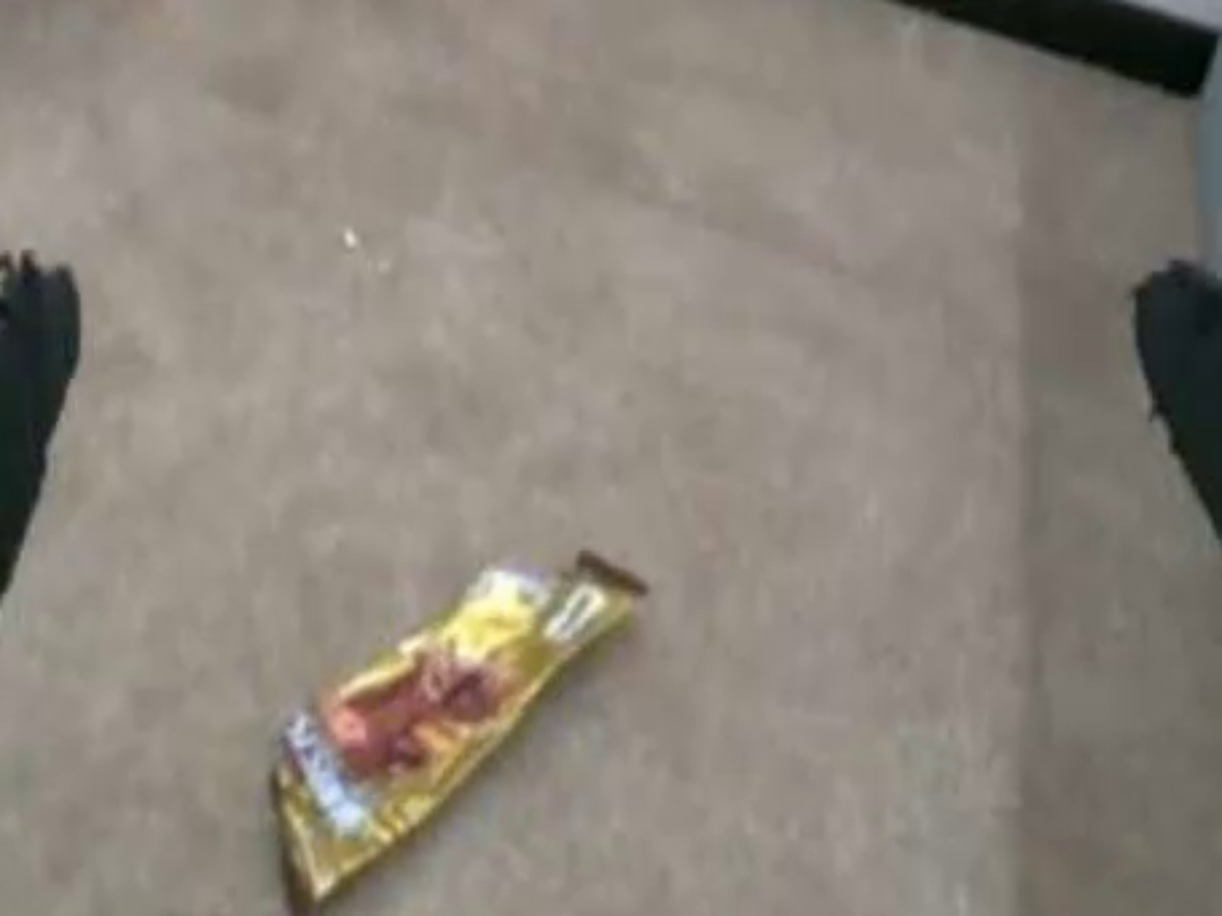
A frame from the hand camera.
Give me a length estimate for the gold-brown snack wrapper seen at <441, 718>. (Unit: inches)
7.6 in

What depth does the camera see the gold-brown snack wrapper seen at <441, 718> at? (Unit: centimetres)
60.1 cm

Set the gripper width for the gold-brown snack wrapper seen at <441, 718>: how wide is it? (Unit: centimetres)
6.5 cm

